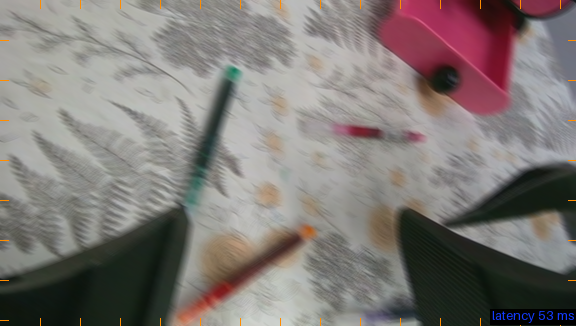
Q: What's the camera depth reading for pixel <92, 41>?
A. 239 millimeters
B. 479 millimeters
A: A
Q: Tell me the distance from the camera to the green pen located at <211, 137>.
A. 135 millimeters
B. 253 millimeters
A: B
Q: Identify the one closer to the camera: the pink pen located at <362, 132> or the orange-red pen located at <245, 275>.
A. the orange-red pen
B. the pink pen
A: A
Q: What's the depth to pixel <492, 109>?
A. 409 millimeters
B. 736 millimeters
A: A
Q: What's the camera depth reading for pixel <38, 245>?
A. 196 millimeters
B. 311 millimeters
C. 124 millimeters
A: A
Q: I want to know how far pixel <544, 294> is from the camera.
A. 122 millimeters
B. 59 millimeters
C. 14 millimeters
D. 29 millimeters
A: B
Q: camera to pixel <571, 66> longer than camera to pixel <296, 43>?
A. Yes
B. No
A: A
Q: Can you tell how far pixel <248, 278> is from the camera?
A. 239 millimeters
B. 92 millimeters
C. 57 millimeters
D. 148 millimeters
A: A
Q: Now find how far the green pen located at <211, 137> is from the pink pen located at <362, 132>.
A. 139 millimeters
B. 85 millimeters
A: A
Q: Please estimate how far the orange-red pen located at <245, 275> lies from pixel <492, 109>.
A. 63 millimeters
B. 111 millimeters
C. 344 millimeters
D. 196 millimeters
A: C
